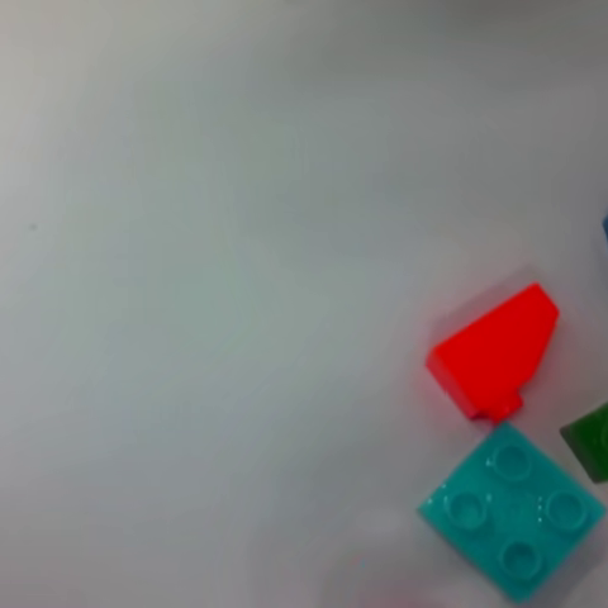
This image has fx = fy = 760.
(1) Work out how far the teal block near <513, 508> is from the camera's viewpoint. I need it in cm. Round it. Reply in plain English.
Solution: The estimated depth of the teal block near <513, 508> from the camera is 18 centimetres.
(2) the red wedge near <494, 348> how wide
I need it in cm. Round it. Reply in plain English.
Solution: From the image, the width of the red wedge near <494, 348> is estimated at 2 centimetres.
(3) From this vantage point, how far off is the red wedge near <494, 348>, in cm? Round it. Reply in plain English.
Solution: Looking through the camera, the red wedge near <494, 348> is about 19 centimetres away.
